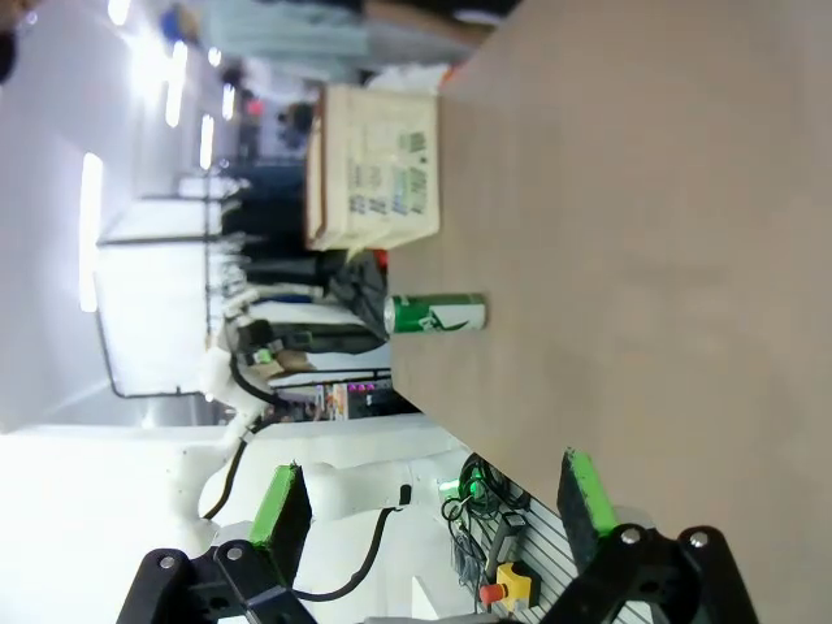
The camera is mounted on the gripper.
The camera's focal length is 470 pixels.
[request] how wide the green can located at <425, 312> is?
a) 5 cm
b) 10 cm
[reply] a
